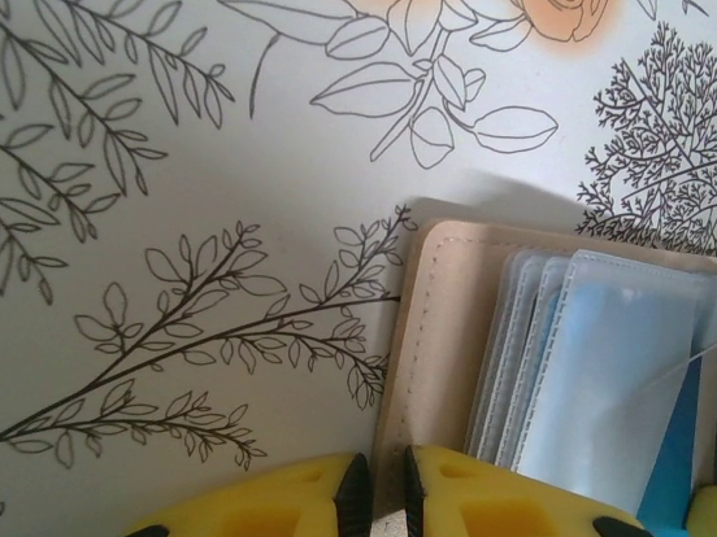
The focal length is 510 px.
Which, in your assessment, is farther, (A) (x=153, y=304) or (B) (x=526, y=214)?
(B) (x=526, y=214)

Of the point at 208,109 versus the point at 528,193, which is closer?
the point at 208,109

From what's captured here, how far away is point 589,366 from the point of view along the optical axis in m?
0.096

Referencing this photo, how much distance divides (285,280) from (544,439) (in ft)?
0.193

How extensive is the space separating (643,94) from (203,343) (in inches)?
4.02

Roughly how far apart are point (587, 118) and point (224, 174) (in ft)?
0.240

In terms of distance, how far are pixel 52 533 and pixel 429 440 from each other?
0.198 feet

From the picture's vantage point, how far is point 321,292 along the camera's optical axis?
8.1cm

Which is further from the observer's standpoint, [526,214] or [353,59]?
[526,214]

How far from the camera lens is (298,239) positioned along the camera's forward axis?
7.7cm

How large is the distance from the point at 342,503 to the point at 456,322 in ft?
0.119

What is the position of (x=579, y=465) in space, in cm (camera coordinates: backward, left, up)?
(-10.1, -4.5, -4.0)

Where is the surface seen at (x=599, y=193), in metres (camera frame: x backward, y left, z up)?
(-0.106, -0.051, 0.016)

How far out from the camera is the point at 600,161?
4.12 inches

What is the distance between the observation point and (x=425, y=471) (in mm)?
76

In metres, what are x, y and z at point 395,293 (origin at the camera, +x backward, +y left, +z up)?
(-0.087, -0.006, -0.004)

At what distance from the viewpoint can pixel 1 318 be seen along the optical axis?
0.062 metres

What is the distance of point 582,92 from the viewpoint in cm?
9.9

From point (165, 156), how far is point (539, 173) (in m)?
0.068

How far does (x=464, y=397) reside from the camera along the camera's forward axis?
0.308 feet

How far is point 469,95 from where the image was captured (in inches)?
3.42
